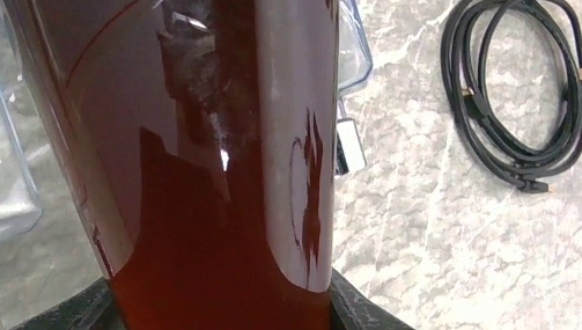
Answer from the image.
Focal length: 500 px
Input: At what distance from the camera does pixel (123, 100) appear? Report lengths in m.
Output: 0.086
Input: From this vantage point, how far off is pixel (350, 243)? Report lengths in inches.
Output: 12.2
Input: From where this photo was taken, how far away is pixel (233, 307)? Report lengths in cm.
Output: 9.9
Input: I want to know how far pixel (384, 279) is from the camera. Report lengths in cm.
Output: 32.2
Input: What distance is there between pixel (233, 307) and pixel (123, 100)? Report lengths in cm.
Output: 4.5
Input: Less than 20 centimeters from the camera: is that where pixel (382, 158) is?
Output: No
